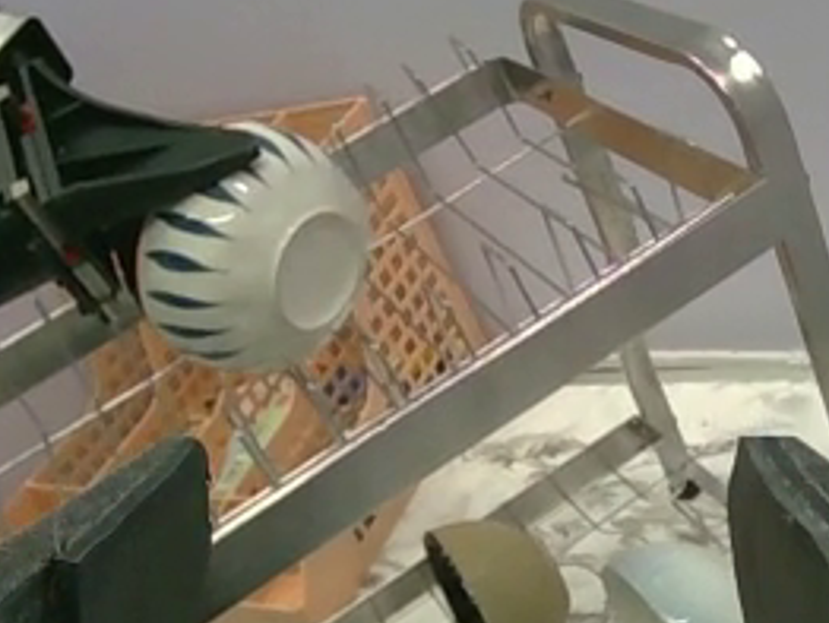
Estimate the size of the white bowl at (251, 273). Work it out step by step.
Physical size ≈ 9.9 cm
Opposite edges: (172, 346), (344, 174)
Size in the image = √((344 - 172)² + (346 - 174)²) = 243 px
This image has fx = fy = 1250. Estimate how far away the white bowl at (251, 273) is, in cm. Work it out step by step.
Depth = focal length × physical size / size in the image = 1250 × 9.9 / 243 = 50.9 cm
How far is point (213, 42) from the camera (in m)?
1.02
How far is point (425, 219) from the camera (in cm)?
104.3
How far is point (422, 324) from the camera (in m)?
1.03
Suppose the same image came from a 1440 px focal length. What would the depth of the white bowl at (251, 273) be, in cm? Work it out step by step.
Depth = focal length × physical size / size in the image = 1440 × 9.9 / 243 = 58.7 cm
